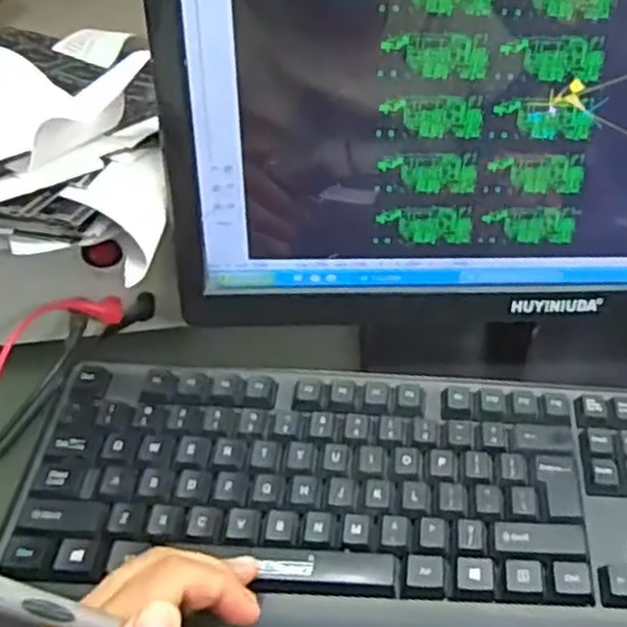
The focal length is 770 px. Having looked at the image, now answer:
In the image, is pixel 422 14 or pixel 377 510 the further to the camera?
pixel 377 510

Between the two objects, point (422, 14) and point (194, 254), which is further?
point (194, 254)

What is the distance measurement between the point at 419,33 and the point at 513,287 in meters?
0.16

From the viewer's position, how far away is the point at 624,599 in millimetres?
373

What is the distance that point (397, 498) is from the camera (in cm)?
40.9

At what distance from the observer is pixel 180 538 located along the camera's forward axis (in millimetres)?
404

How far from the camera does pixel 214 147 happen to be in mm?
403

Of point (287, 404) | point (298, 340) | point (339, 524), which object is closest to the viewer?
point (339, 524)

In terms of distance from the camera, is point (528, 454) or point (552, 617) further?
point (528, 454)

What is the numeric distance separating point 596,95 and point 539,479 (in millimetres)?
208

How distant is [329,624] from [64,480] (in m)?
0.15

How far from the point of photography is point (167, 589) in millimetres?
313

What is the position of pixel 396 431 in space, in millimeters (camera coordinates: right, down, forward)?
(48, 64, 434)

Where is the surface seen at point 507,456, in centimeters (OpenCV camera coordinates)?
(10.8, 7.8, 42.0)

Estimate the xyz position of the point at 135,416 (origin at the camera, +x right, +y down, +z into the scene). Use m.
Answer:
(-0.094, 0.054, 0.449)

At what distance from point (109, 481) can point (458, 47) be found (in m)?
0.28

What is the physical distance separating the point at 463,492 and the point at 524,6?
0.25m

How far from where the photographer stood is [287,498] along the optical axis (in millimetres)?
413

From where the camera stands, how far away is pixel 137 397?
45.8cm

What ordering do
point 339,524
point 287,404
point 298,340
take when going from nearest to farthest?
1. point 339,524
2. point 287,404
3. point 298,340

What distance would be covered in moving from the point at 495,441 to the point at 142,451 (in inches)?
7.45

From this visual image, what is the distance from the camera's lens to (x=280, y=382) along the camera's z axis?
46.1 centimetres

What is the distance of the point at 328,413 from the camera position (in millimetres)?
443
